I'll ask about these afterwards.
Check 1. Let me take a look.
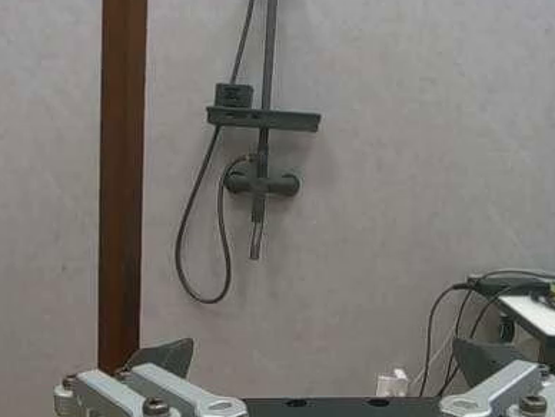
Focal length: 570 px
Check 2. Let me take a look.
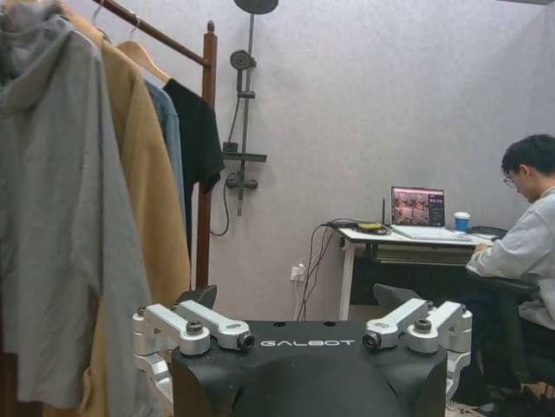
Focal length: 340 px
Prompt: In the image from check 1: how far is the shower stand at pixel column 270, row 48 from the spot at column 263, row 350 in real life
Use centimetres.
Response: 80 centimeters

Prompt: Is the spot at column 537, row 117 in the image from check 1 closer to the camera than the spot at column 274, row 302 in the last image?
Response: yes

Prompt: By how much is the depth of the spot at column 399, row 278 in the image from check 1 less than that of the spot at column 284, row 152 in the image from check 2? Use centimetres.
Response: 60 centimeters

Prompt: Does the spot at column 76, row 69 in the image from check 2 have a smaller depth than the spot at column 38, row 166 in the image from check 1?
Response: yes

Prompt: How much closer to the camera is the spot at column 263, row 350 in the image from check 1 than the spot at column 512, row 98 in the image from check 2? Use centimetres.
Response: 62 centimeters

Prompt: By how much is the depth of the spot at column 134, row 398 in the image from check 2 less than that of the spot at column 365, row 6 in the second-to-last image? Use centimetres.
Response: 100 centimeters

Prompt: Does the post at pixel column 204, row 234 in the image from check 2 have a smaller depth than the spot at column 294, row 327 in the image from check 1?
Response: yes

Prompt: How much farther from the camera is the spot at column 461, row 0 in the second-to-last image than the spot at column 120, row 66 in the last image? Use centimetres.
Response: 90 centimeters

